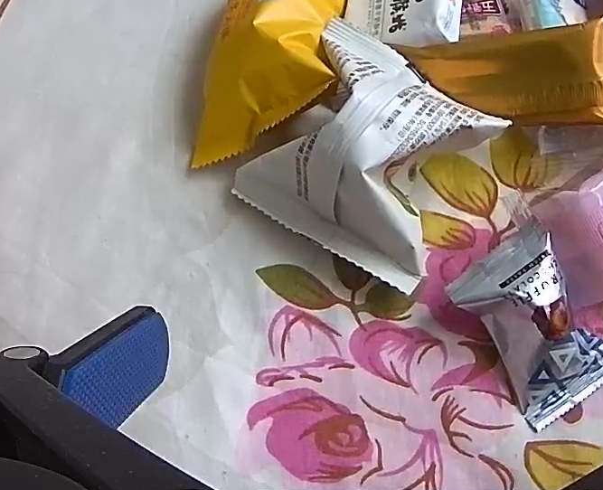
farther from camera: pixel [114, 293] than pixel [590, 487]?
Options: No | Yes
Yes
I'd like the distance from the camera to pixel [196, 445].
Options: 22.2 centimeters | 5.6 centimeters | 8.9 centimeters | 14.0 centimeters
22.2 centimeters
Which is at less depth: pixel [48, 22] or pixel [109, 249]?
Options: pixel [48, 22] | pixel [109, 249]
pixel [109, 249]
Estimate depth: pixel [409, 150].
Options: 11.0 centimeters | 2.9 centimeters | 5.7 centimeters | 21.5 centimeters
21.5 centimeters
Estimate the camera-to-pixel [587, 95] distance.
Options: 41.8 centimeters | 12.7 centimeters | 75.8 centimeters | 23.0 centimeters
23.0 centimeters
